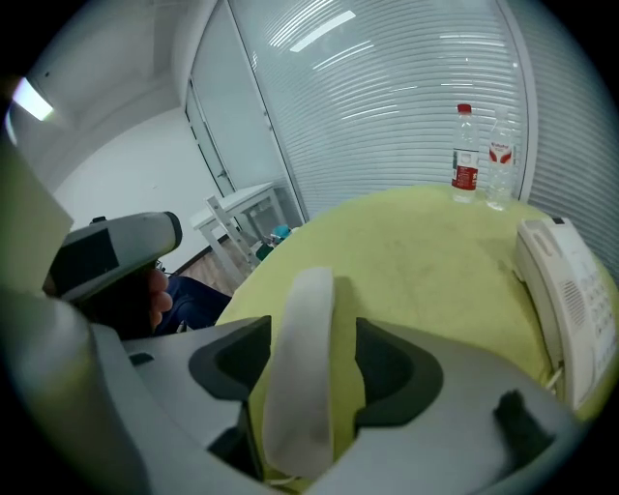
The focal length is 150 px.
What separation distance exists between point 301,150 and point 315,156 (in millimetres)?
105

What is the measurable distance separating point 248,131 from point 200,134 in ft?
4.664

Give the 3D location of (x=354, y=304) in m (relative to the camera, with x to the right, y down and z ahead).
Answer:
(0.052, 0.071, 0.167)

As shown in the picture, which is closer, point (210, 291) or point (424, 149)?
point (424, 149)

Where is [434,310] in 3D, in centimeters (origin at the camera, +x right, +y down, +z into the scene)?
(13.5, 7.1, 12.4)

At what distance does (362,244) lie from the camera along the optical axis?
25.1 centimetres

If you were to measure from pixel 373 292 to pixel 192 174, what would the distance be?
2.918 metres

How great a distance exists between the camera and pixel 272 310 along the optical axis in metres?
0.193

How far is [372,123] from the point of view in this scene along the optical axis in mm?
429

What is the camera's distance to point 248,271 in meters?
1.684

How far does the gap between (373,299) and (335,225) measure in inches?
7.96

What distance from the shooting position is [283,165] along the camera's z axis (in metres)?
0.851

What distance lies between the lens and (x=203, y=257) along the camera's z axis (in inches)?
93.72

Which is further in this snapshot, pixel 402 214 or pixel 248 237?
pixel 248 237

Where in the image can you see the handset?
[303, 368]

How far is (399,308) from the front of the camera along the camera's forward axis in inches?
5.62

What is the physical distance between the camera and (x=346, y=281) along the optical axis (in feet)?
0.647

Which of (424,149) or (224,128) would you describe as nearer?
(424,149)
